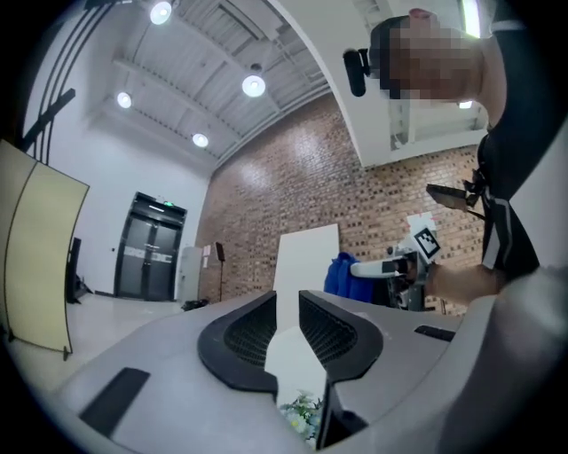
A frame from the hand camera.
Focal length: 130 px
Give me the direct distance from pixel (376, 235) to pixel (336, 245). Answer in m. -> 0.48 metres.
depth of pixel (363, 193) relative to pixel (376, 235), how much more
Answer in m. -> 0.21 metres.
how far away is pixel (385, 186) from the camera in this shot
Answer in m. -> 1.44 metres.
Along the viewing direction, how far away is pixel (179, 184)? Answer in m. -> 4.03 metres.
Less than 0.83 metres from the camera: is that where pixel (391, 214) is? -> No.
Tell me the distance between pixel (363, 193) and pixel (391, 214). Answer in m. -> 0.44 metres.
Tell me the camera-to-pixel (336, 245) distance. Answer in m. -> 1.54 metres.
